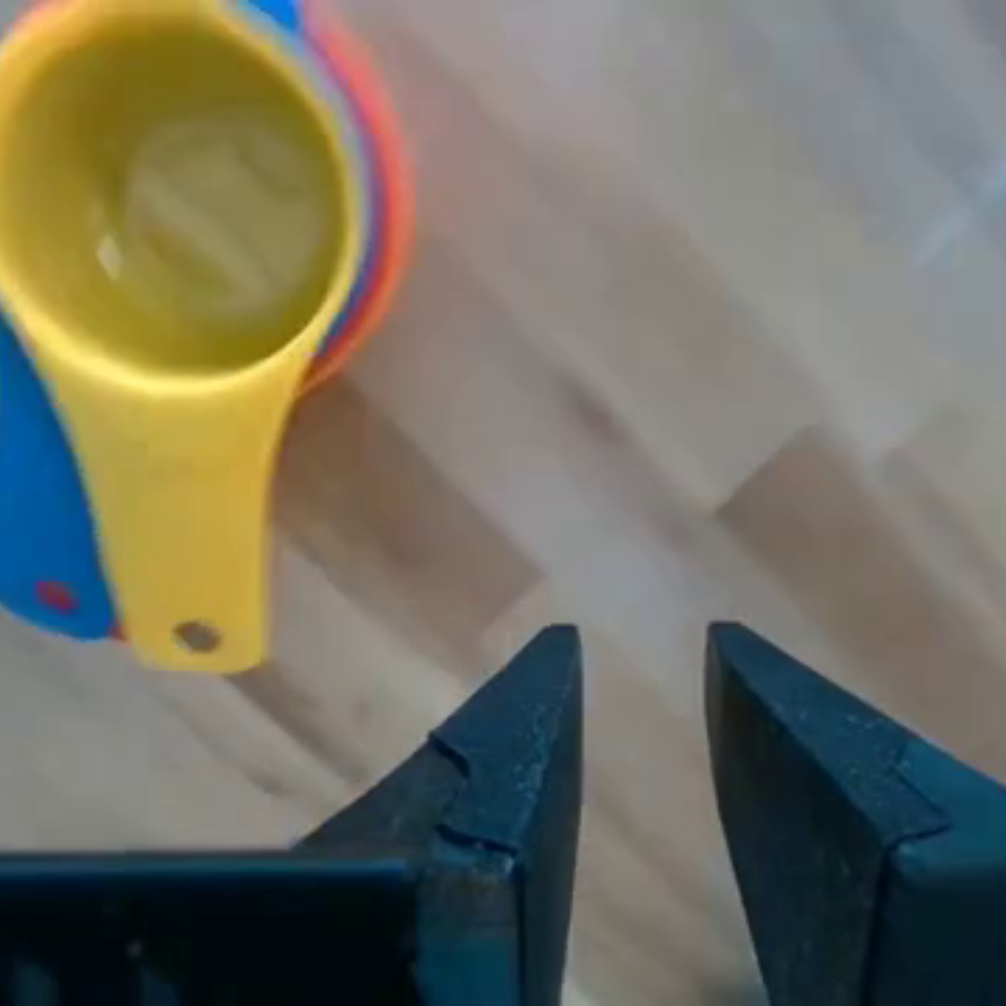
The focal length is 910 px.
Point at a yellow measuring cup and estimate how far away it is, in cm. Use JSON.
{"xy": [149, 194], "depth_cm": 19.9}
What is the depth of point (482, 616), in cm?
25.7
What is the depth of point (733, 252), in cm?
23.7
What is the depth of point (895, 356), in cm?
24.5
